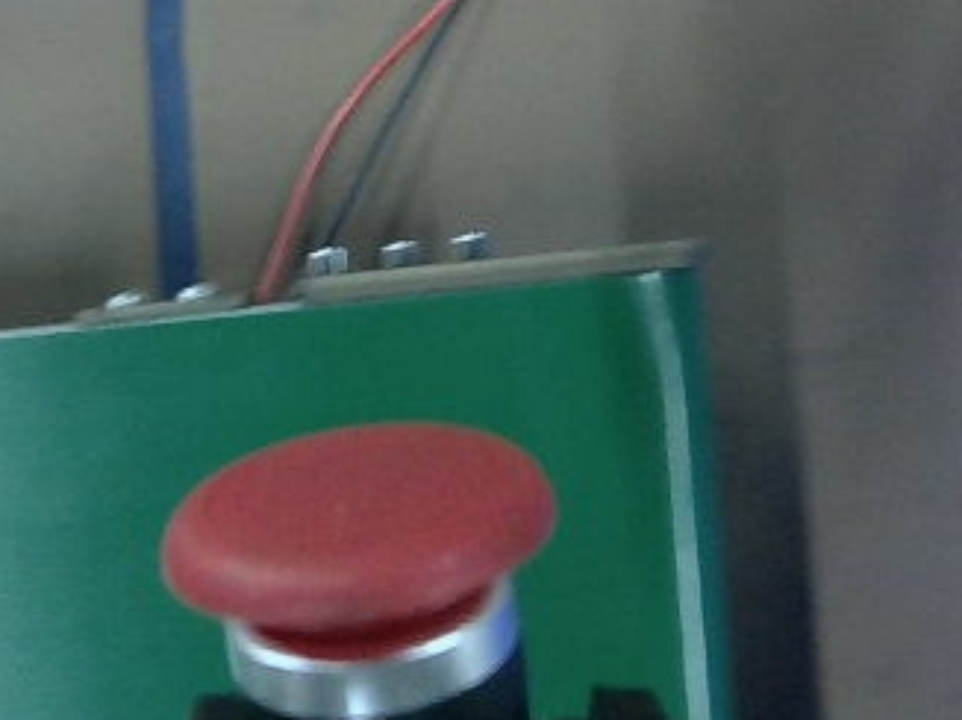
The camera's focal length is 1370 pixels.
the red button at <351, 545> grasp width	40mm
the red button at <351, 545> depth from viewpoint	139mm
